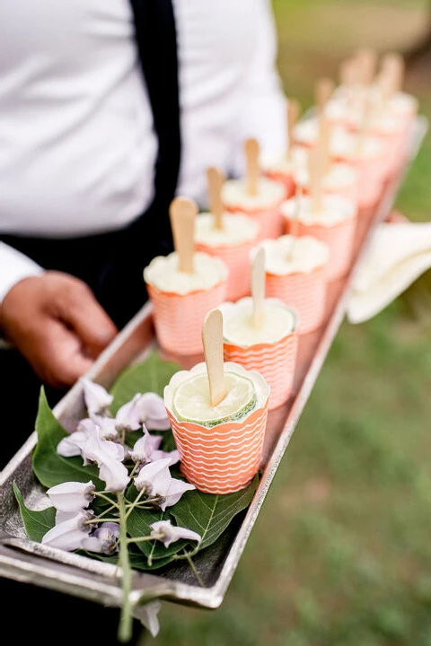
Is it the flower stem @ (126,578) or the green leaf @ (49,455) that's farther from the camera? -> The green leaf
Is it the wavy striped paper cup @ (220,443) or point (149,157) that's farther from the camera? -> Point (149,157)
Is it point (21,184) or the lemon slice @ (201,404) that's farther from the camera? -> Point (21,184)
Is it the wooden popsicle stick @ (214,355) or point (314,213) that's farther from the camera? -> Point (314,213)
Quick one: depth of point (218,550)? -> 53.3 centimeters
Please estimate how far the lemon slice @ (201,404) lies from the flower stem @ (126,578). -> 12.5 centimeters
What distance separates point (218,550) from the green leaf @ (49,455)? -> 11.9 centimeters
how far is point (21,184) from the wavy striped paper cup @ (220,443) in real life -> 24.8 centimeters
